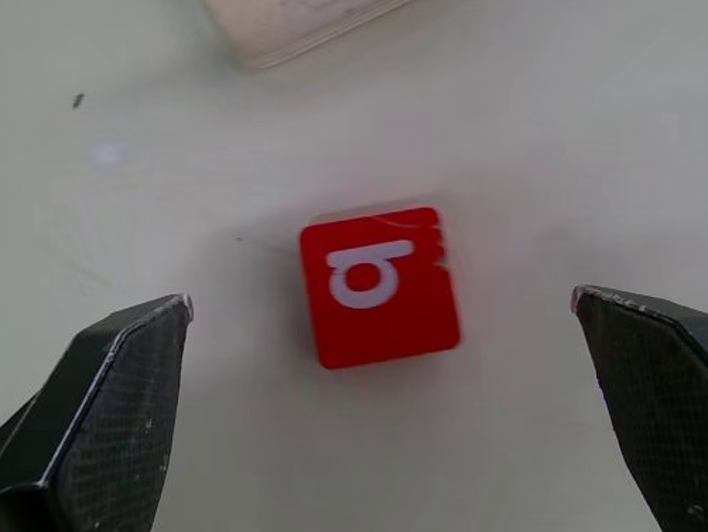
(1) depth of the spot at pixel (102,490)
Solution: The depth is 6.4 cm.
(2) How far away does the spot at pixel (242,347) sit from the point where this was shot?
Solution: Its depth is about 11.5 cm.
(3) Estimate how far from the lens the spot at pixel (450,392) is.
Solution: 11.5 cm or so.
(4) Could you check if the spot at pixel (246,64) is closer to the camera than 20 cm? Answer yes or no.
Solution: Yes
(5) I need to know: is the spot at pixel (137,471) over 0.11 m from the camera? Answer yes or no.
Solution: No
